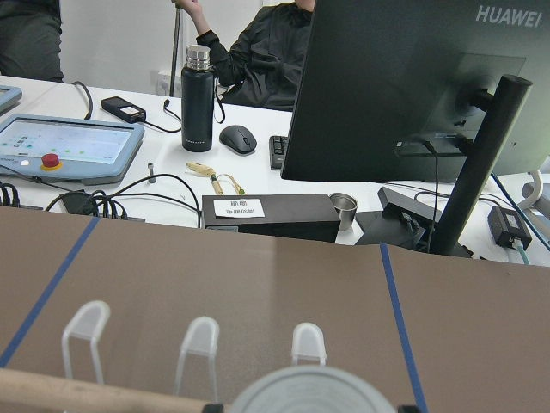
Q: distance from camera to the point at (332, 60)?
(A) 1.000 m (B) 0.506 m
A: B
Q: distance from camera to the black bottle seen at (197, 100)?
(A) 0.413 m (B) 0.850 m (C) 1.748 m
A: B
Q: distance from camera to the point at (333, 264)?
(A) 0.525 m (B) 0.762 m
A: A
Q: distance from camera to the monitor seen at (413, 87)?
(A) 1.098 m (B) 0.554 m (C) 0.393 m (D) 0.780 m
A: B
